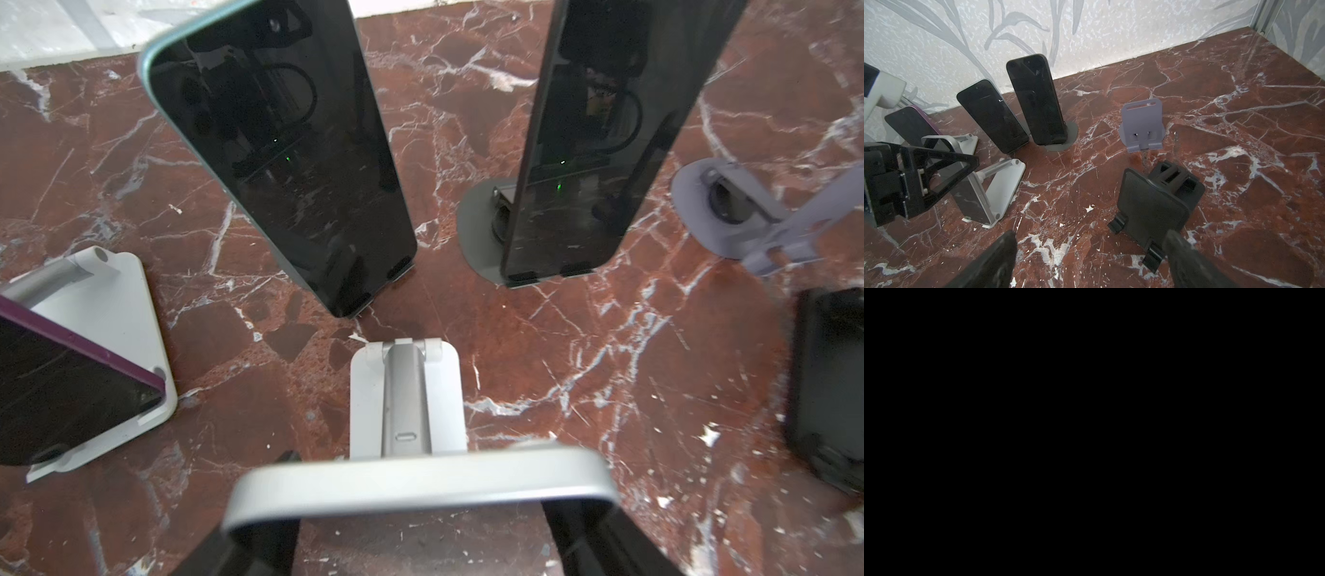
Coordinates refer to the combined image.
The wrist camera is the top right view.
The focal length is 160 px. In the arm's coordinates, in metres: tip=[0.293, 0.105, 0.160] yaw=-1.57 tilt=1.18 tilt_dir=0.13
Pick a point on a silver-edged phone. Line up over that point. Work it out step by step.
Silver-edged phone: pixel (969, 195)
Going straight down, the gripper lands at: (1123, 265)
Error right in the image ~ -0.217 m
Error up in the image ~ 0.087 m
Image right, in the arm's axes = (cos(yaw), sin(yaw)) = (cos(-1.57), sin(-1.57)) = (0.001, -1.000)
Image up, in the arm's axes = (-sin(yaw), cos(yaw)) = (1.000, 0.001)
Move = error right * image right + error up * image up = -0.217 * (0.001, -1.000) + 0.087 * (1.000, 0.001) = (0.087, 0.217) m
New position = tip + move = (0.293, 0.105) + (0.087, 0.217) = (0.380, 0.322) m
Distance to move = sqrt(0.087**2 + 0.217**2) = 0.234 m
Lined up before moving (within 0.02 m)? 0.234 >= 0.02, so no
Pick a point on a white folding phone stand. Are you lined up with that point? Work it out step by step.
White folding phone stand: pixel (1003, 195)
Going straight down, the gripper lands at: (1123, 265)
Error right in the image ~ -0.211 m
Error up in the image ~ 0.112 m
Image right, in the arm's axes = (cos(yaw), sin(yaw)) = (cos(-1.57), sin(-1.57)) = (0.001, -1.000)
Image up, in the arm's axes = (-sin(yaw), cos(yaw)) = (1.000, 0.001)
Move = error right * image right + error up * image up = -0.211 * (0.001, -1.000) + 0.112 * (1.000, 0.001) = (0.112, 0.211) m
New position = tip + move = (0.293, 0.105) + (0.112, 0.211) = (0.405, 0.316) m
Distance to move = sqrt(0.112**2 + 0.211**2) = 0.239 m
Lined up (within 0.02 m)? 0.239 >= 0.02, so no
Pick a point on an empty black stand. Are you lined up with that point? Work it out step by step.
Empty black stand: pixel (1156, 202)
Going straight down, the gripper lands at: (1123, 265)
Error right in the image ~ 0.050 m
Error up in the image ~ 0.039 m
Image right, in the arm's axes = (cos(yaw), sin(yaw)) = (cos(-1.57), sin(-1.57)) = (0.001, -1.000)
Image up, in the arm's axes = (-sin(yaw), cos(yaw)) = (1.000, 0.001)
Move = error right * image right + error up * image up = 0.050 * (0.001, -1.000) + 0.039 * (1.000, 0.001) = (0.039, -0.050) m
New position = tip + move = (0.293, 0.105) + (0.039, -0.050) = (0.332, 0.055) m
Distance to move = sqrt(0.039**2 + (-0.050)**2) = 0.063 m
Lined up (within 0.02 m)? 0.063 >= 0.02, so no
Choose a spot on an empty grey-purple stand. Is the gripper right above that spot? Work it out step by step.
Empty grey-purple stand: pixel (1143, 125)
Going straight down, the gripper lands at: (1123, 265)
Error right in the image ~ 0.064 m
Error up in the image ~ 0.165 m
Image right, in the arm's axes = (cos(yaw), sin(yaw)) = (cos(-1.57), sin(-1.57)) = (0.001, -1.000)
Image up, in the arm's axes = (-sin(yaw), cos(yaw)) = (1.000, 0.001)
Move = error right * image right + error up * image up = 0.064 * (0.001, -1.000) + 0.165 * (1.000, 0.001) = (0.165, -0.064) m
New position = tip + move = (0.293, 0.105) + (0.165, -0.064) = (0.458, 0.041) m
Distance to move = sqrt(0.165**2 + (-0.064)**2) = 0.177 m
Lined up (within 0.02 m)? 0.177 >= 0.02, so no
